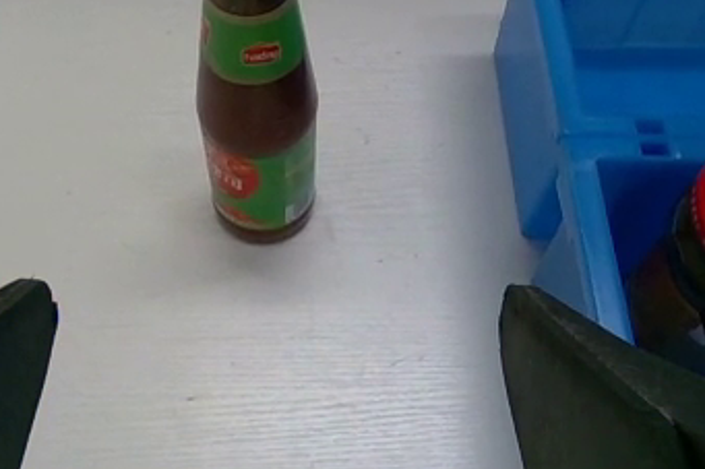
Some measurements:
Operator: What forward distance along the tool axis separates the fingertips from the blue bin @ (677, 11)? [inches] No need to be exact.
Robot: 12
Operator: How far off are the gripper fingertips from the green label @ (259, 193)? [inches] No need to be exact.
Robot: 9
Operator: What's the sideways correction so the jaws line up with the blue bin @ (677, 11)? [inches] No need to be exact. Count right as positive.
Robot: 8
